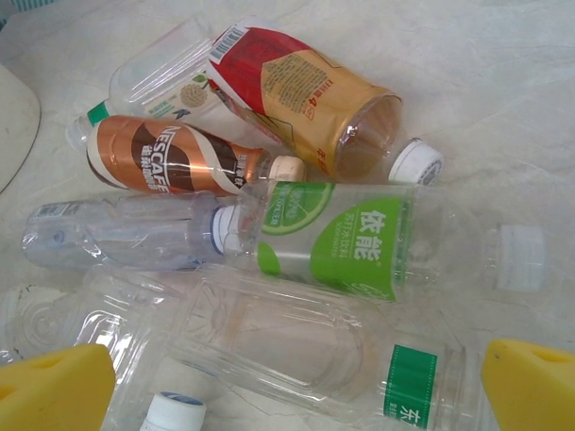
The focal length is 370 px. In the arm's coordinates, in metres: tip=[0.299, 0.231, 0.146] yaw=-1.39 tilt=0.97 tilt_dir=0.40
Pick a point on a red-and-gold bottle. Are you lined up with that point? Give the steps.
Red-and-gold bottle: at (304, 88)
Spot straight below the gripper: (371, 389)
Gap right in the picture: about -0.013 m
Gap up in the picture: about 0.164 m
Picture right, in the arm's axes = (cos(yaw), sin(yaw)) = (cos(-1.39), sin(-1.39)) = (0.180, -0.984)
Picture up, in the arm's axes = (-sin(yaw), cos(yaw)) = (0.984, 0.180)
Move = gap right * picture right + gap up * picture up = -0.013 * (0.180, -0.984) + 0.164 * (0.984, 0.180) = (0.159, 0.042) m
Goal = tip + move = (0.299, 0.231) + (0.159, 0.042) = (0.458, 0.273) m
Length of the move = sqrt(0.159^2 + 0.042^2) = 0.164 m
Lined up (within 0.02 m)? 0.164 >= 0.02, so no
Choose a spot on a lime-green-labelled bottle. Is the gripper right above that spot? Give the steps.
Lime-green-labelled bottle: at (351, 239)
Spot straight below the gripper: (371, 389)
Gap right in the picture: about 0.006 m (measured parallel to the ground, though from here the point appears left of the landing spot)
Gap up in the picture: about 0.065 m
Picture right, in the arm's axes = (cos(yaw), sin(yaw)) = (cos(-1.39), sin(-1.39)) = (0.180, -0.984)
Picture up, in the arm's axes = (-sin(yaw), cos(yaw)) = (0.984, 0.180)
Move = gap right * picture right + gap up * picture up = 0.006 * (0.180, -0.984) + 0.065 * (0.984, 0.180) = (0.065, 0.006) m
Goal = tip + move = (0.299, 0.231) + (0.065, 0.006) = (0.364, 0.237) m
Length of the move = sqrt(0.065^2 + 0.006^2) = 0.065 m
Lined up (within 0.02 m)? 0.065 >= 0.02, so no
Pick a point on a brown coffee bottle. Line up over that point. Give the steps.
Brown coffee bottle: at (173, 158)
Spot straight below the gripper: (371, 389)
Gap right in the picture: about -0.112 m
Gap up in the picture: about 0.145 m
Picture right, in the arm's axes = (cos(yaw), sin(yaw)) = (cos(-1.39), sin(-1.39)) = (0.180, -0.984)
Picture up, in the arm's axes = (-sin(yaw), cos(yaw)) = (0.984, 0.180)
Move = gap right * picture right + gap up * picture up = -0.112 * (0.180, -0.984) + 0.145 * (0.984, 0.180) = (0.123, 0.136) m
Goal = tip + move = (0.299, 0.231) + (0.123, 0.136) = (0.422, 0.367) m
Length of the move = sqrt(0.123^2 + 0.136^2) = 0.183 m
Lined up before the move (within 0.02 m)? 0.183 >= 0.02, so no
